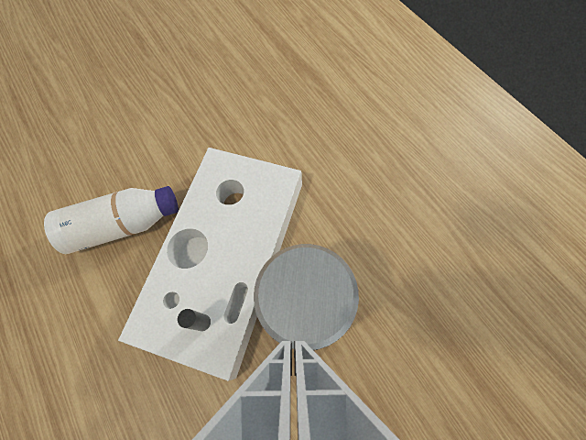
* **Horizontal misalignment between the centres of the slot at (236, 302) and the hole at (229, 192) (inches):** 4.5
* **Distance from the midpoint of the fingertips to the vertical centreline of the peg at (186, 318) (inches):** 3.6
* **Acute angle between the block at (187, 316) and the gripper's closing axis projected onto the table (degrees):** 72
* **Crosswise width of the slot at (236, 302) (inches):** 0.5
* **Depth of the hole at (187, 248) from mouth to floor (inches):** 1.1
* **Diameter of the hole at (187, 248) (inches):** 1.6
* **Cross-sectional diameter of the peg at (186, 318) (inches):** 0.6
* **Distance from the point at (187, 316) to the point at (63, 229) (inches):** 6.7
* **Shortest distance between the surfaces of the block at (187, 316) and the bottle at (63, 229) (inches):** 0.3
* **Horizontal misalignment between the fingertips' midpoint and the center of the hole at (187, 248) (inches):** 5.7
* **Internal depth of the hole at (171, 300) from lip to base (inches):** 0.5
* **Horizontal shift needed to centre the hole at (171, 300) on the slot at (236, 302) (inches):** 2.4
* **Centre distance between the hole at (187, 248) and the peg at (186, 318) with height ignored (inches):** 2.9
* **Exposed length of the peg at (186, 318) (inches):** 1.7
